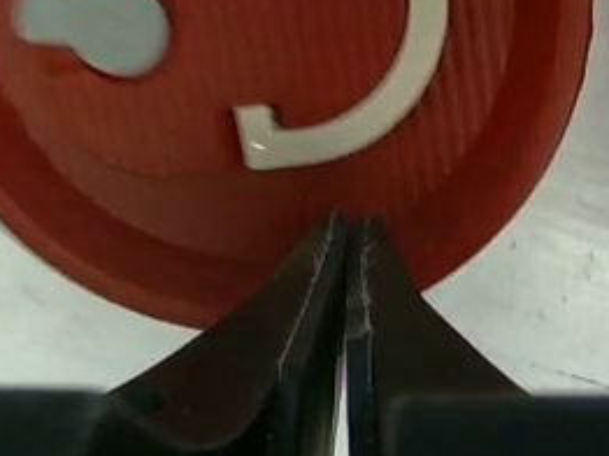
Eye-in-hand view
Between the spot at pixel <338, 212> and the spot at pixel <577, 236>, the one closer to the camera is the spot at pixel <338, 212>.
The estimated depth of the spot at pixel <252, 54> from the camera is 5.7 inches.
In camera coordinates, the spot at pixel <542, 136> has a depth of 5.6 inches.
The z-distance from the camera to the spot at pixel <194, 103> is 5.9 inches.
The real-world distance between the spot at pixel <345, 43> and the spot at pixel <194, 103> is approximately 1.1 inches.
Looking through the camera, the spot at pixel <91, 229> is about 6.3 inches away.
